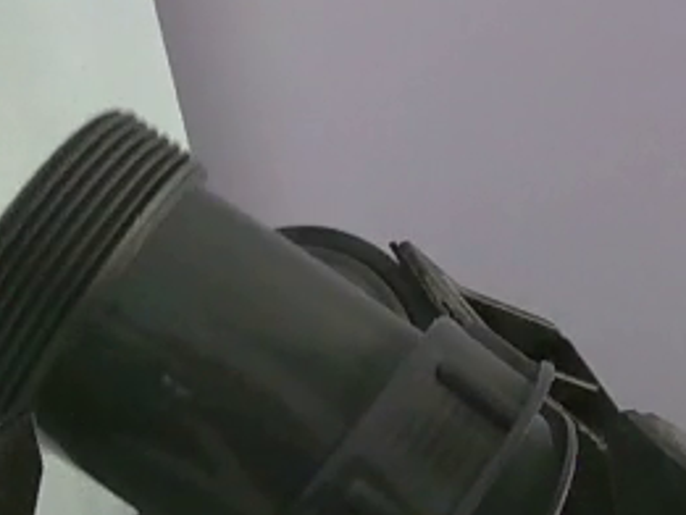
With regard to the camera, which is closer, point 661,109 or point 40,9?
point 40,9

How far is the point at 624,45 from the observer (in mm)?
777

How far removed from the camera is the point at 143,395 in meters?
0.151

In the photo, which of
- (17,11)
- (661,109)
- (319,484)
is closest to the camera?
(319,484)

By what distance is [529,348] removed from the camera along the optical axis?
26.7 cm

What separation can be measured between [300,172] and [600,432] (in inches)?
24.45

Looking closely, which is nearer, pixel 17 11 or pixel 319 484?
pixel 319 484

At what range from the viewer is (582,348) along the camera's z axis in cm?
83.4

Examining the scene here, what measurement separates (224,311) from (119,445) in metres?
0.026

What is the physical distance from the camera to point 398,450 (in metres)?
0.153

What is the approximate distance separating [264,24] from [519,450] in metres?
0.721

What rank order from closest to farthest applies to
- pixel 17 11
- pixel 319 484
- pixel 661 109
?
pixel 319 484 → pixel 17 11 → pixel 661 109

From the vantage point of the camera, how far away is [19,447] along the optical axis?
0.457 feet

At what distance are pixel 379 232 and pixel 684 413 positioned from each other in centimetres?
28.6

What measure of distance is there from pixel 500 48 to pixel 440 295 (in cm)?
57.8

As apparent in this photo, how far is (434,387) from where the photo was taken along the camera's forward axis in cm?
16.0

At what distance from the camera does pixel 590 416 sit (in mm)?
259

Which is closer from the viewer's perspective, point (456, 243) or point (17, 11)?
point (17, 11)

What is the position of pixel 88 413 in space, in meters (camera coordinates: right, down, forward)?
(-0.038, 0.024, 0.153)

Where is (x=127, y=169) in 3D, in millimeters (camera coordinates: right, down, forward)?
(-33, -13, 160)

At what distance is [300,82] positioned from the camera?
845mm

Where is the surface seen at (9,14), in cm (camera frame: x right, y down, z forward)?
(-19.7, -14.3, 61.1)
